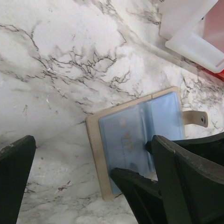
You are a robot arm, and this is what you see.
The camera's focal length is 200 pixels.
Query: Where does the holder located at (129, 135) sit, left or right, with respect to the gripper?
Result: right
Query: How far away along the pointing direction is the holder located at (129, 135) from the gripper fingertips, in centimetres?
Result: 5.9 cm
